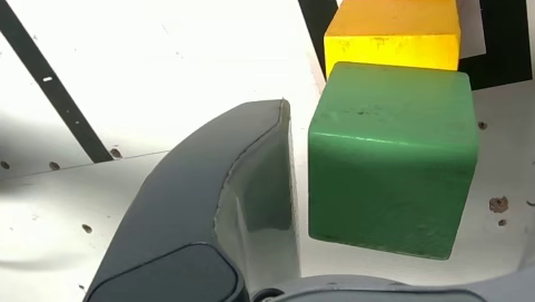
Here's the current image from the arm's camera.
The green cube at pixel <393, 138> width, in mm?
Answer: My estimate is 39mm.
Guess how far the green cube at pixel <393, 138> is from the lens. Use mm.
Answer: 102mm or so.
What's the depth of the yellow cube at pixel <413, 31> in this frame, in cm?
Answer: The depth is 12.9cm.
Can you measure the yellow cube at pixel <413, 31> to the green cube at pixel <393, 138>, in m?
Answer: Just about 0.044m.
